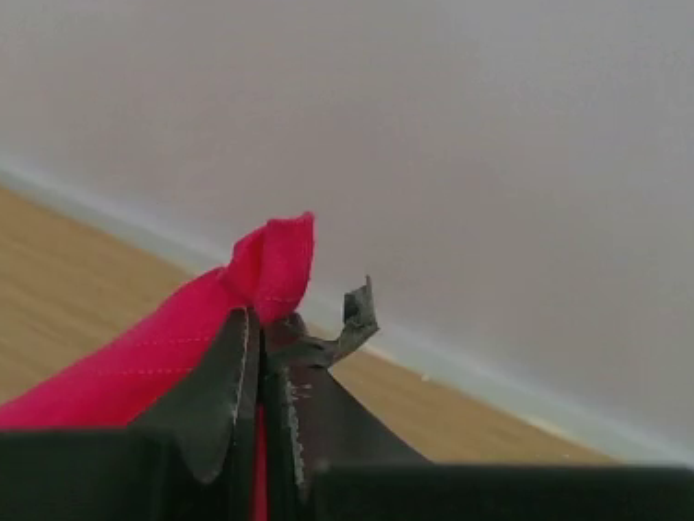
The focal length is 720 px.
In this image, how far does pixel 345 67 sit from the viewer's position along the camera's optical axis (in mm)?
529

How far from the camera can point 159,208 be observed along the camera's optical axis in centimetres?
70.8

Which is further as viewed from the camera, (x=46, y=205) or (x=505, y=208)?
(x=46, y=205)

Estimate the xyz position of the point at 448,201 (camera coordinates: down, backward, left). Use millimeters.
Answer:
(-46, -572, -78)

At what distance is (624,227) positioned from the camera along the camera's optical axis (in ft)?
1.74

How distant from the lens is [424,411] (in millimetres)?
634

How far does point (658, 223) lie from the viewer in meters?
0.52

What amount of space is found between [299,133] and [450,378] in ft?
0.86

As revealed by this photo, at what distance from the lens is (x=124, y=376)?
141mm

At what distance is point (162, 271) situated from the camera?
690 millimetres

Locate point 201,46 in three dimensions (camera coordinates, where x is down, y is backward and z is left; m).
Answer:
(-0.170, -0.563, 0.116)

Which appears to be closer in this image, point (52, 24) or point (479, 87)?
point (479, 87)

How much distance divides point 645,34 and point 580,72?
1.69 inches

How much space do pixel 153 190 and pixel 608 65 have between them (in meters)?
0.43

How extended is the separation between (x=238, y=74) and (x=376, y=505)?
1.853 feet

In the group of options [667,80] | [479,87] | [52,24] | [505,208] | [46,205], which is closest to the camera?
[667,80]

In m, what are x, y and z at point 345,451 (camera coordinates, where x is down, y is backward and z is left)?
(0.021, -0.081, 0.000)

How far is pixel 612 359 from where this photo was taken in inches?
24.16

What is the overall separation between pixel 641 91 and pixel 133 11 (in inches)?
15.04

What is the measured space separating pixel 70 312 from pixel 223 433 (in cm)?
60.3

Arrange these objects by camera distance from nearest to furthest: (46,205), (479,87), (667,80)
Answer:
1. (667,80)
2. (479,87)
3. (46,205)

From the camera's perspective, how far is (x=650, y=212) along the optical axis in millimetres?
514

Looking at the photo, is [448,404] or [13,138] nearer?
[448,404]
